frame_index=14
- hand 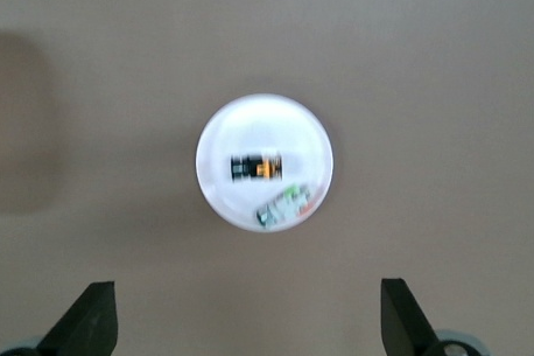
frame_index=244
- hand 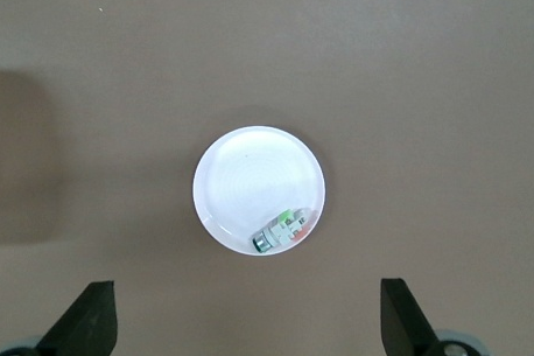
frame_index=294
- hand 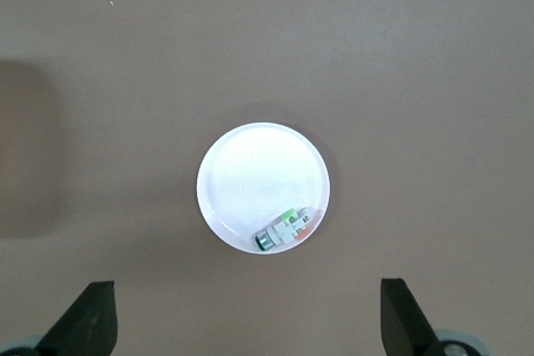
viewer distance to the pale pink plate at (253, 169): 642 mm
